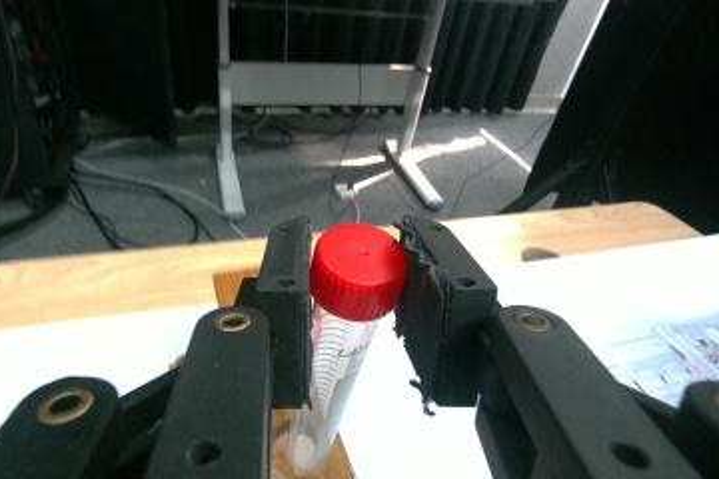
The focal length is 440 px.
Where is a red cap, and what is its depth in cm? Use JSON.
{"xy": [358, 270], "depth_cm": 8.5}
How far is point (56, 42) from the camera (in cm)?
160.5
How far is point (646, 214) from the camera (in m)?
0.551
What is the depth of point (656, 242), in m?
0.500
